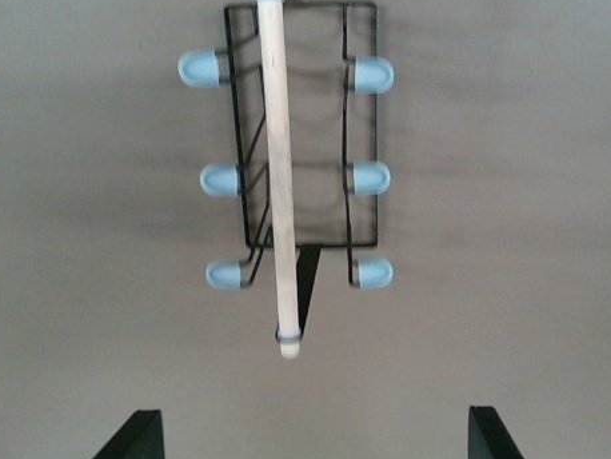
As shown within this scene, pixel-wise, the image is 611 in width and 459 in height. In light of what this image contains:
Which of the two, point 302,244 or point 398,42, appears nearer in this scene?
point 398,42

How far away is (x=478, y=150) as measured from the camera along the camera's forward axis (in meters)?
0.47

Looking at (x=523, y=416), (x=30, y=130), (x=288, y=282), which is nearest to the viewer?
(x=288, y=282)

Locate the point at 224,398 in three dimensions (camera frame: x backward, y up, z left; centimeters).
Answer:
(-61.5, -19.6, 9.3)

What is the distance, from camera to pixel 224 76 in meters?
0.34

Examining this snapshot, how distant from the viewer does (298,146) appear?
0.49 m

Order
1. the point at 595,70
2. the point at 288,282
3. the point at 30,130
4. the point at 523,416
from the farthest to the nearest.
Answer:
the point at 523,416 → the point at 30,130 → the point at 595,70 → the point at 288,282

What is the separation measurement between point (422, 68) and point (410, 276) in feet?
0.68

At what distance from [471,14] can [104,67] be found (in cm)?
33.3

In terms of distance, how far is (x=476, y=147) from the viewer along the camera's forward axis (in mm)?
474

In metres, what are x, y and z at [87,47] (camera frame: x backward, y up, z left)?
(-0.481, 0.165, 0.196)

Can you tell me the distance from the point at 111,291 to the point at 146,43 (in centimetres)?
26.3

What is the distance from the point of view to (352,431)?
0.61m

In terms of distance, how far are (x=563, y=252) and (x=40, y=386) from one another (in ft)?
1.99

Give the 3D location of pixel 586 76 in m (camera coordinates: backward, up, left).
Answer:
(-0.439, 0.137, -0.252)

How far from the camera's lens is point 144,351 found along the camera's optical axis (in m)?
0.60

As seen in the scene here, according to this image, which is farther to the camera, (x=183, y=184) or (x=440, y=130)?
(x=183, y=184)

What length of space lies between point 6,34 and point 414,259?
43.5 centimetres

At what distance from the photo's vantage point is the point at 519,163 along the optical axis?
0.47 meters

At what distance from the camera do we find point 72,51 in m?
0.48

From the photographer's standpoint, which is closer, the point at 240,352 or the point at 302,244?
the point at 302,244

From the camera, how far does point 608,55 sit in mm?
430

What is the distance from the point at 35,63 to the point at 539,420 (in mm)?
648
